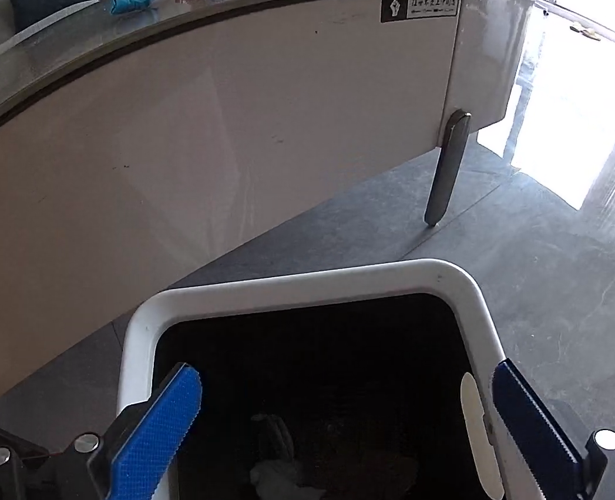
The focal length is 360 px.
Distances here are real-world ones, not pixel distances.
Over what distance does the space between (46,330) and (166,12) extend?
301 millimetres

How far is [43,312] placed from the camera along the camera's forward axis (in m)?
0.269

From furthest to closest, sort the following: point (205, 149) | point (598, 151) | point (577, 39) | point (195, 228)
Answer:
point (577, 39)
point (598, 151)
point (195, 228)
point (205, 149)

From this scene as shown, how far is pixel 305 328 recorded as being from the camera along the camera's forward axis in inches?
8.20

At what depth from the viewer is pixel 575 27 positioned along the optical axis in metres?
1.952

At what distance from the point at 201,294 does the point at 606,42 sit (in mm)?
3652

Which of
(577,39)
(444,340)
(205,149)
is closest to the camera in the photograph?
(444,340)

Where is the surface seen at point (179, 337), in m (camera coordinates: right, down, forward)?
(-0.077, 0.051, 0.201)

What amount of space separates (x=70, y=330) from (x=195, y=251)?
15.9 cm

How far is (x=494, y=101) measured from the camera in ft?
1.558

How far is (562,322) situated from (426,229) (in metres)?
0.285

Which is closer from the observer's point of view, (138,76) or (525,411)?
(525,411)

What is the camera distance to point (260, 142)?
0.309 meters

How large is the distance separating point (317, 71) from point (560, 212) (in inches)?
24.00

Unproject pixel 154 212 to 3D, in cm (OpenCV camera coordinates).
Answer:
(-13.2, -3.2, 29.0)

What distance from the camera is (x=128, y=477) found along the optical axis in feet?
0.206

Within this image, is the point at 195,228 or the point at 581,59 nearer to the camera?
the point at 195,228

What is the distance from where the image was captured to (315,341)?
216mm

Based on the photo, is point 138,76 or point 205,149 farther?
point 205,149

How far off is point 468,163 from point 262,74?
0.605 m

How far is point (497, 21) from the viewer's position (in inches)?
13.71

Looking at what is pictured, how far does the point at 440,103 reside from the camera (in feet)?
1.341

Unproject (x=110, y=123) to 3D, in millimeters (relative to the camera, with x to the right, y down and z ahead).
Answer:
(-141, -89, 217)
